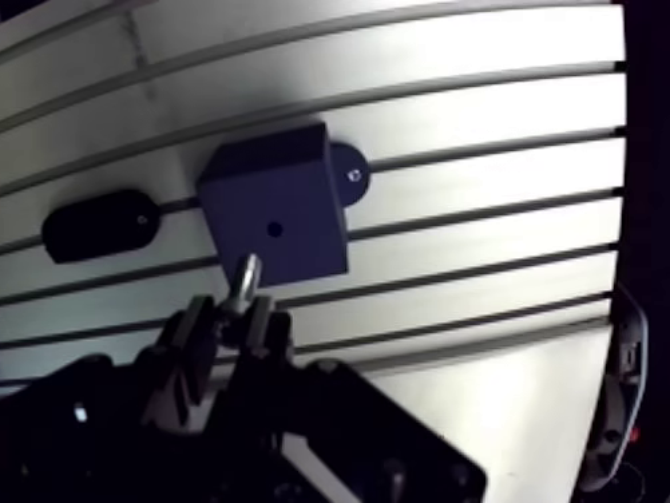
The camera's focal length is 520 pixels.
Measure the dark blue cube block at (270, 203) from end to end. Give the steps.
True size: about 9.3 cm
Opposite edges: (257, 138), (287, 281)
Size in the image = sqrt((287 - 257)^2 + (281 - 138)^2) = 146 px
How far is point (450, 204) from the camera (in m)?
0.361
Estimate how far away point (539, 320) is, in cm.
41.8
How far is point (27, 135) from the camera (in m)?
0.328
